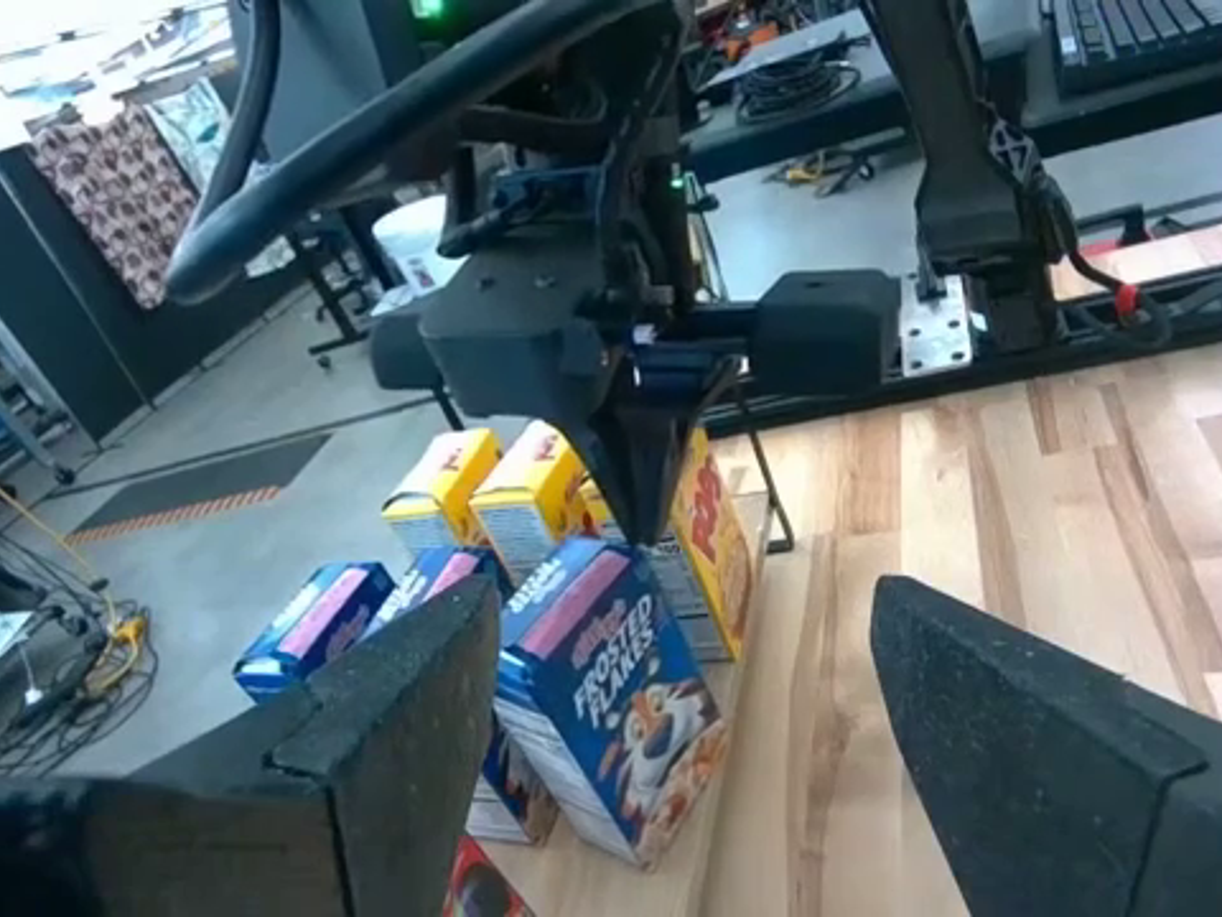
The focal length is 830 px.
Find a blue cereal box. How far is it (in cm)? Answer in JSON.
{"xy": [609, 711], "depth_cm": 32.0}
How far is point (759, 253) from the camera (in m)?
3.473
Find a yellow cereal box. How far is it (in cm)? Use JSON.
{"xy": [428, 513], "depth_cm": 42.7}
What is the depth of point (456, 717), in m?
0.086
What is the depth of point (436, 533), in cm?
43.3
